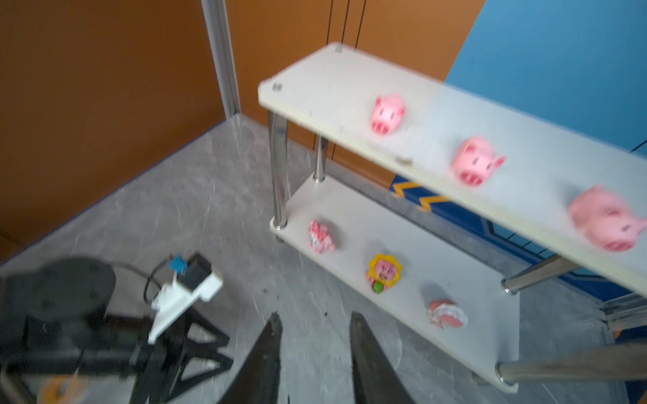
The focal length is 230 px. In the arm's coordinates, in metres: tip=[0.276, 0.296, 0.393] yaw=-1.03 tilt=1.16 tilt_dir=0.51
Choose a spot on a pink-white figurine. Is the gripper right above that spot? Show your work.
Pink-white figurine: at (320, 236)
Spot straight below the gripper: (296, 378)
Offset right in the image: about 0.032 m
Offset up in the image: about 0.189 m
Image right, in the arm's axes = (cos(yaw), sin(yaw)) = (cos(-1.03), sin(-1.03)) = (0.515, -0.857)
Image up, in the arm's axes = (-sin(yaw), cos(yaw)) = (0.857, 0.515)
Move = offset right * image right + offset up * image up = 0.032 * (0.515, -0.857) + 0.189 * (0.857, 0.515) = (0.178, 0.070) m
New position = tip + move = (0.276, 0.296) + (0.178, 0.070) = (0.454, 0.366) m
Length of the move = sqrt(0.178^2 + 0.070^2) = 0.191 m
Lined up (within 0.02 m)? 0.191 >= 0.02, so no
